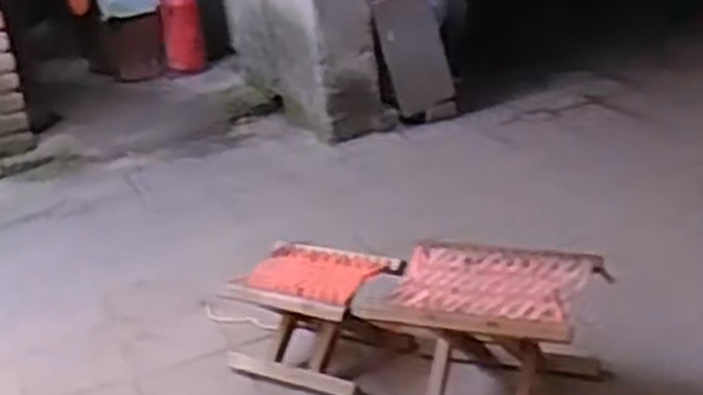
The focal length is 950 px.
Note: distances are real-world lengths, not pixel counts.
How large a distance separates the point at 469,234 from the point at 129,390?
3.178 feet

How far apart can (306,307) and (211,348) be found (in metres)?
0.333

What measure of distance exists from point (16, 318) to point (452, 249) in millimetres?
1075

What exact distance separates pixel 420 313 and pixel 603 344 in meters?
0.488

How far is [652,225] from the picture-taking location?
232.7 cm

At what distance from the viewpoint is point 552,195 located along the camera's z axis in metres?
2.614

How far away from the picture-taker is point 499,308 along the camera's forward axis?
1.513 meters

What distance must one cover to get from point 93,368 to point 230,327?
296mm

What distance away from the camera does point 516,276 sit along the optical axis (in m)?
1.594

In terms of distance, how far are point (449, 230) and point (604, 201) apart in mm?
429

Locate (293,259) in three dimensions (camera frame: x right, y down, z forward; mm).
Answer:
(-112, 120, 1844)

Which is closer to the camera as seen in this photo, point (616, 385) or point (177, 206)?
point (616, 385)

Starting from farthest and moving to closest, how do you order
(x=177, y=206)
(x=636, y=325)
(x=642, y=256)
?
(x=177, y=206) → (x=642, y=256) → (x=636, y=325)

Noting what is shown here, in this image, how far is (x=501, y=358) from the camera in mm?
1647

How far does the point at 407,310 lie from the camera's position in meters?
1.542

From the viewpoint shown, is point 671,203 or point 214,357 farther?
point 671,203

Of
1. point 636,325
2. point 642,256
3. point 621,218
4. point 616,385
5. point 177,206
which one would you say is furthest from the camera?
point 177,206

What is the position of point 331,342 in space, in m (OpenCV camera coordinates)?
(-0.038, 0.272, 1.787)

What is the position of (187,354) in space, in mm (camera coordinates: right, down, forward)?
(-336, 322, 1935)

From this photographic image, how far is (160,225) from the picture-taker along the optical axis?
2.586 m

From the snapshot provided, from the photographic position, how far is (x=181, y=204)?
270.7 centimetres

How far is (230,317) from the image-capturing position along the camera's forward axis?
2059 mm
